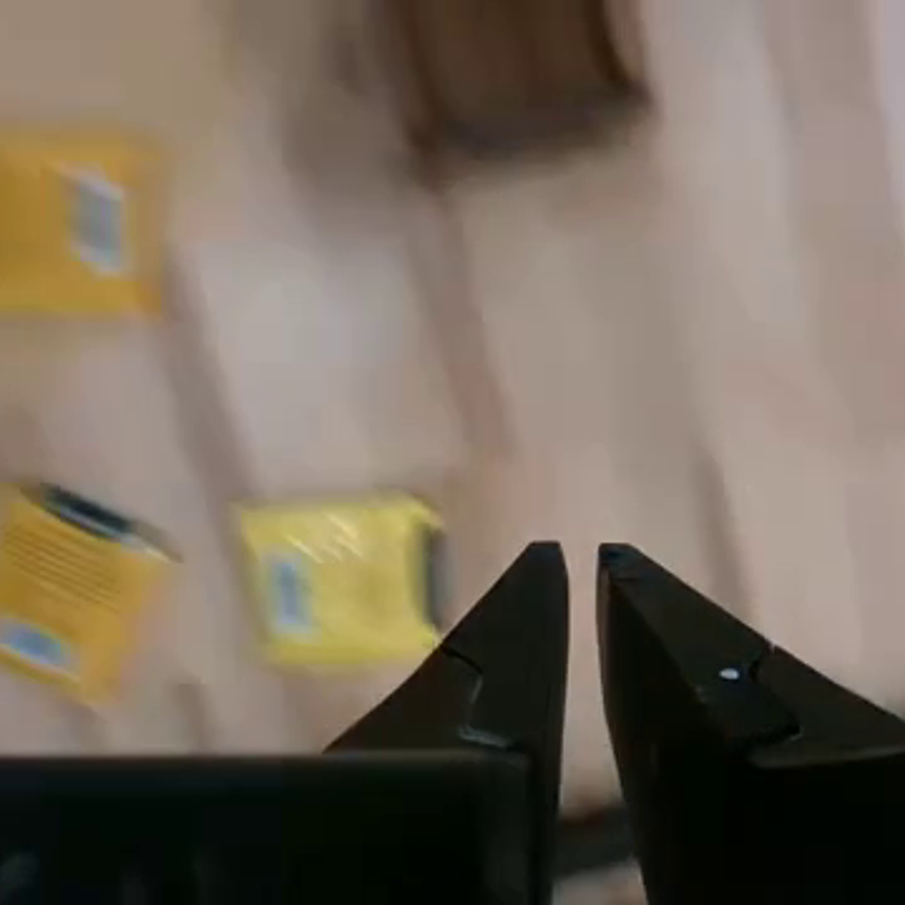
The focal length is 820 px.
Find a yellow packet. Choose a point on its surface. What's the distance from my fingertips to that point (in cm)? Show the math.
Where the fingertips would meet: pixel (596, 589), depth ≈ 10.9 cm
Yellow packet: pixel (340, 579), depth ≈ 31.6 cm
Forward = object depth − fingertip depth = 31.6 − 10.9 = 20.7 cm
Right of the fingertips ≈ -7.9 cm
Down from the fingertips ≈ 3.1 cm
Distance = √(forward² + right² + down²) = √(20.7² + (-7.9)² + 3.1²) = 22.4 cm
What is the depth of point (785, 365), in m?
0.31
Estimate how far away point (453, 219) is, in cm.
30.1
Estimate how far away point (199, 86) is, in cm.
29.0
